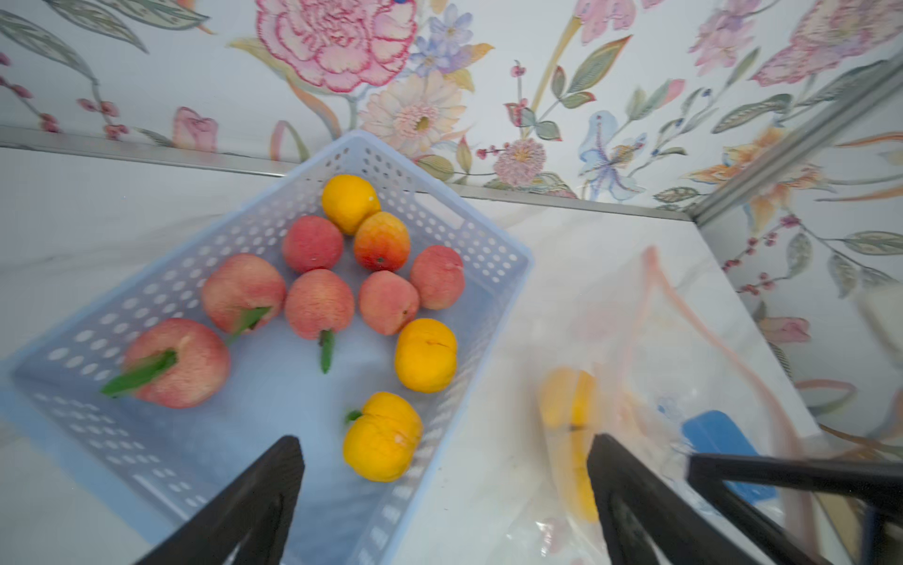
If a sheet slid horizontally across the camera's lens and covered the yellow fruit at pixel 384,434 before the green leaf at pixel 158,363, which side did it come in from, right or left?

right

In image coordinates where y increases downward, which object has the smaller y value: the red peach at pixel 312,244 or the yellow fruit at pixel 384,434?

the red peach

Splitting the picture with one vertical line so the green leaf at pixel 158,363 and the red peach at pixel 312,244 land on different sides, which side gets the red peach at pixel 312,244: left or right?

right

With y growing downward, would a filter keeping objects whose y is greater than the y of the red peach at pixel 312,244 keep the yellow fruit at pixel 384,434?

yes

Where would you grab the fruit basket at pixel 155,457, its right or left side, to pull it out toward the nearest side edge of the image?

left

